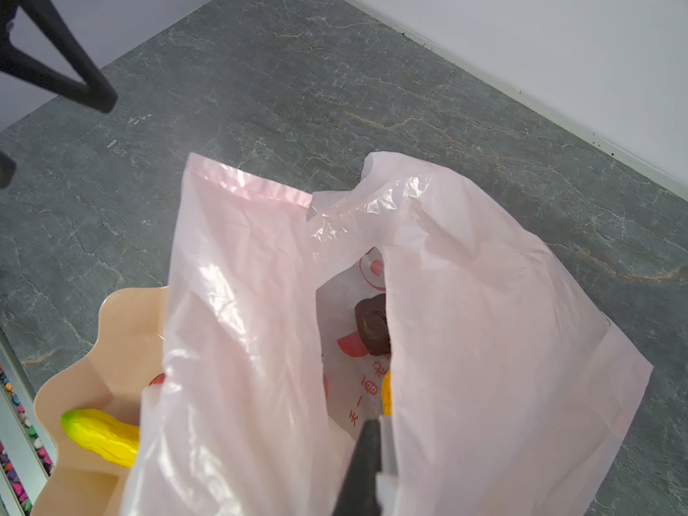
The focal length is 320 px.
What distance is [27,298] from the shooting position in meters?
0.45

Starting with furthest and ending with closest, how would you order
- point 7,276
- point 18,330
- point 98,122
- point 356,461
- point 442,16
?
point 98,122 > point 442,16 > point 7,276 > point 18,330 > point 356,461

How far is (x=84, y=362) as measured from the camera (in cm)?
33.4

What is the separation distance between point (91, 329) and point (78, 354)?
2.9cm

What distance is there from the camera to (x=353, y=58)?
55.0cm

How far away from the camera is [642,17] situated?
32.1 centimetres

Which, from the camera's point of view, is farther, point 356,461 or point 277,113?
point 277,113

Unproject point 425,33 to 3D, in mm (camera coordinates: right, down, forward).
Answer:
(144, -364, 547)

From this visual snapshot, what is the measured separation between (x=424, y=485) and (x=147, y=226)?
1.631 ft

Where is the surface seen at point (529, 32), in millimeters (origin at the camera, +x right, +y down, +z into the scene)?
(256, -289, 419)

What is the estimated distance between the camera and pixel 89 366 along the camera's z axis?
33.7 centimetres

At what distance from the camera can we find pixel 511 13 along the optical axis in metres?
0.42

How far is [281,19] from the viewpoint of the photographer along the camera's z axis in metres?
0.61

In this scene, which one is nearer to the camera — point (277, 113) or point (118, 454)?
point (118, 454)

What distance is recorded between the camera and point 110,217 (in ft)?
1.58

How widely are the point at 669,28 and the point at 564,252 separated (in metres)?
0.24

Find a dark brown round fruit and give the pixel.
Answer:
(374, 324)

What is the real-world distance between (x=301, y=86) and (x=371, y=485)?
1.856 ft
